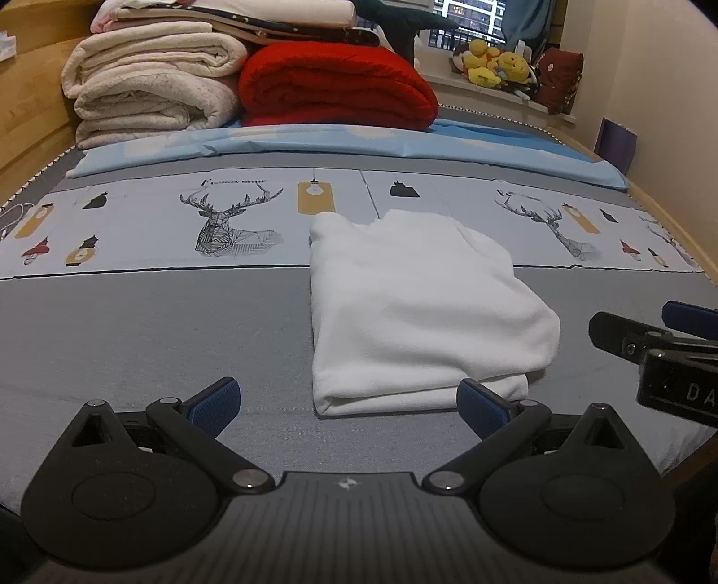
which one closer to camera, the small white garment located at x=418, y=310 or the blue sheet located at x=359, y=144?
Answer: The nearer one is the small white garment.
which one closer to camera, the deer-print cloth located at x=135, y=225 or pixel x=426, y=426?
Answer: The nearer one is pixel x=426, y=426.
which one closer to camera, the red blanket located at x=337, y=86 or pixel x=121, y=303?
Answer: The nearer one is pixel x=121, y=303.
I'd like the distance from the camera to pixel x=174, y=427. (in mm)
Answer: 76 millimeters from the camera.
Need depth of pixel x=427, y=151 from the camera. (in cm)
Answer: The camera is 76 centimeters from pixel x=427, y=151.
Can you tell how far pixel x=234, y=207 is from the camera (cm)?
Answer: It's roughly 51 centimeters from the lens.
